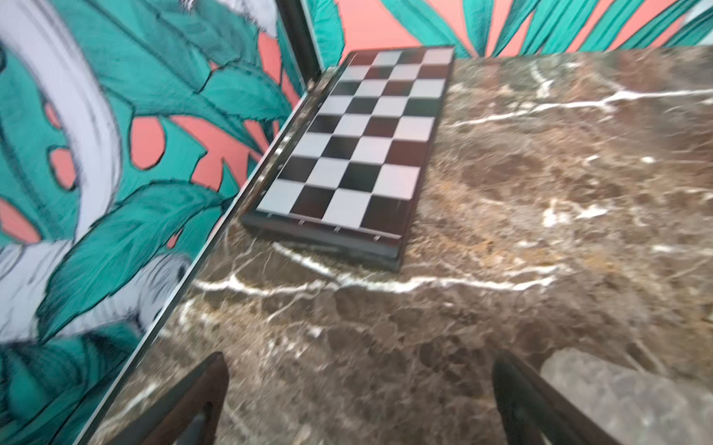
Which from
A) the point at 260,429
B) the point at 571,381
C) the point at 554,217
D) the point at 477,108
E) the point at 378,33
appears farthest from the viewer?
the point at 378,33

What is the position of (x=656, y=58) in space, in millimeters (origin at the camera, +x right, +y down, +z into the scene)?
(318, -163, 274)

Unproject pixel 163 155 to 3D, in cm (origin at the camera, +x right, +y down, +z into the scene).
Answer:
(-19.3, -6.3, 26.8)

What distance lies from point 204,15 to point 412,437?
0.40 metres

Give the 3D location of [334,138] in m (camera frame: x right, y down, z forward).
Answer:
(-0.022, -0.080, 0.268)

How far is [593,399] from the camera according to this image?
14.2 centimetres

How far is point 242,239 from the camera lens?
0.26 meters

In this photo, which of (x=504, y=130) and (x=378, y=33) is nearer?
(x=504, y=130)

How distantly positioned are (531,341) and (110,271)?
335mm

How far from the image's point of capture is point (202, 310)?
0.22m

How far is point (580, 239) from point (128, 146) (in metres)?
0.38

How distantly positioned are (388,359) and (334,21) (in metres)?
0.44

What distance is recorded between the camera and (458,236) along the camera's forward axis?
0.693 feet

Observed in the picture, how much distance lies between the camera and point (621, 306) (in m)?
0.16

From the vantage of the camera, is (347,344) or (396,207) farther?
(396,207)

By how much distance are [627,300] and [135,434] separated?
0.24 m

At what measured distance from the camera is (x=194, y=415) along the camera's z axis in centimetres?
8.0

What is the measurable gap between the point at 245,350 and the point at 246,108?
0.29 meters

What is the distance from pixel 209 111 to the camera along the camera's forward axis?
308 mm

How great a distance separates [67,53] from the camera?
195 millimetres

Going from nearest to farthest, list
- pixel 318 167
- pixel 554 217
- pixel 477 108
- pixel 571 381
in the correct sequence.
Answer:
1. pixel 571 381
2. pixel 554 217
3. pixel 318 167
4. pixel 477 108

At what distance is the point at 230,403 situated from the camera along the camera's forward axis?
180 millimetres

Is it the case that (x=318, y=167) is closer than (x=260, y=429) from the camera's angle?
No
